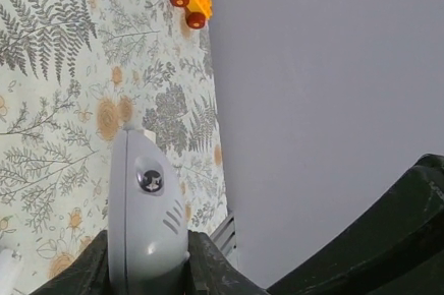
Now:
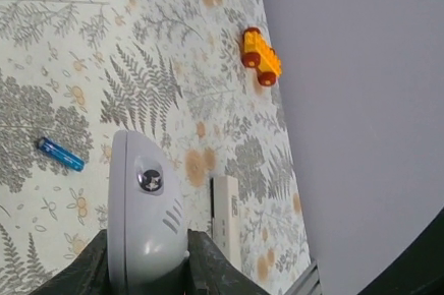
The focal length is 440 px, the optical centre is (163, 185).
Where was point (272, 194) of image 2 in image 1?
[193, 147]
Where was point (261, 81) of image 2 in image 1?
[189, 23]
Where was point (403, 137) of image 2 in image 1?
[327, 95]
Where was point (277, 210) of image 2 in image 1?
[197, 162]
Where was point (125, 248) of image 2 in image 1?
moved
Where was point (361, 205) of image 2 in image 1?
[280, 161]
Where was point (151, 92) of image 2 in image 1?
[57, 29]
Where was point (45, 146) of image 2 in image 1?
out of view
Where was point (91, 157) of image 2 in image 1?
out of view
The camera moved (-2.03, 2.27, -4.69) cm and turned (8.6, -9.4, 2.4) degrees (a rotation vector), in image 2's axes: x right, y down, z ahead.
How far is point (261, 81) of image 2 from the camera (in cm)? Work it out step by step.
Match in image 1: (189, 23)
Lens distortion: small
Without the rotation = (189, 23) rotated by (-8.6, 9.4, -2.4) degrees = (255, 90)
Disparity in y = 90 - 81 = 9 px, too small to triangulate
Depth ~ 74.0 cm
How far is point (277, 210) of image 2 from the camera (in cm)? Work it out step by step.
Match in image 1: (197, 162)
Lens distortion: small
Without the rotation = (197, 162) rotated by (-8.6, 9.4, -2.4) degrees = (272, 226)
Disparity in y = 226 - 210 = 16 px
Pixels from centre = 226 - 185 = 41 px
Depth = (focal length * move down - pixels from centre * move ahead) / disparity = (440 * 2.27 - 41 * (-4.69)) / 16 = (998.8 - (-192.29)) / 16 = 1191.09 / 16 = 74.4 cm
